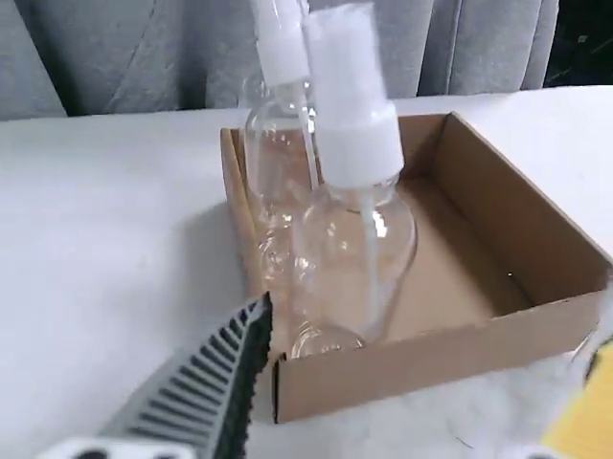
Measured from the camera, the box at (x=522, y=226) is 233 millimeters away.
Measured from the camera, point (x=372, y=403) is 199 millimeters away.
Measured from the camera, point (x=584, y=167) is 379 millimeters away.
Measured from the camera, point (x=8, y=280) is 239 millimeters away.
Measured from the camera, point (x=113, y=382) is 198 millimeters away.
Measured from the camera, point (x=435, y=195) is 302 millimeters away.
